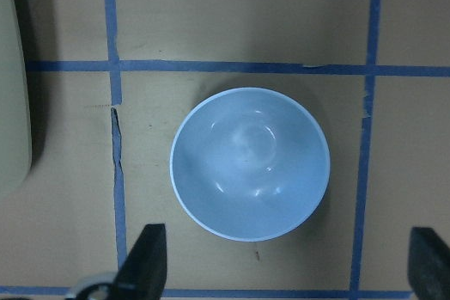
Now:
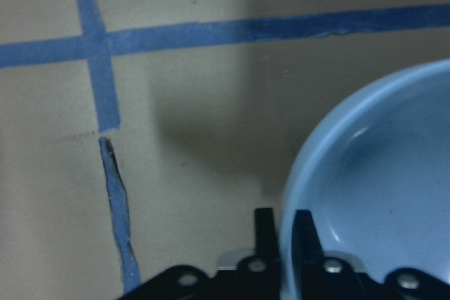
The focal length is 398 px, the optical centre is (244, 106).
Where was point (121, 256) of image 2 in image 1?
[115, 168]
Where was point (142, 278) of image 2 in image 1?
[124, 181]
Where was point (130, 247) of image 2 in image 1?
[120, 164]
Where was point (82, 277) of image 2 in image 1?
[94, 177]
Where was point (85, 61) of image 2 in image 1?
[108, 72]
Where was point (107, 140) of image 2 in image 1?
[115, 109]
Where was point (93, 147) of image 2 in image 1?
[107, 111]
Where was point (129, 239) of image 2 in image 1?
[120, 160]
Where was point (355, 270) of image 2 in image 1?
on the gripper
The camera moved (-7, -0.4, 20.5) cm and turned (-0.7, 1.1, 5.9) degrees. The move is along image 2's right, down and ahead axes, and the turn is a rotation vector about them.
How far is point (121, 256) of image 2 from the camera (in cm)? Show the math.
In image 1: (115, 168)
Lens distortion: small
Corrected for the turn = (115, 168) rotated by (0.7, -1.1, -5.9) degrees = (114, 177)
Disparity in y = 177 - 256 = -79 px
Pixels from centre = 177 - 106 = 71 px
Depth = (focal length * move down - pixels from centre * move ahead) / disparity = (398 * (-0.4) - 71 * 20.5) / (-79) = (-159.2 - 1455.5) / (-79) = -1614.7 / (-79) = 20.4 cm
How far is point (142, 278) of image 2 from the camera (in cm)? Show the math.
In image 1: (124, 181)
Lens distortion: small
Corrected for the turn = (124, 181) rotated by (0.7, -1.1, -5.9) degrees = (124, 189)
Disparity in y = 189 - 278 = -89 px
Pixels from centre = 189 - 106 = 83 px
Depth = (focal length * move down - pixels from centre * move ahead) / disparity = (398 * (-0.4) - 83 * 20.5) / (-89) = (-159.2 - 1701.5) / (-89) = -1860.7 / (-89) = 20.9 cm
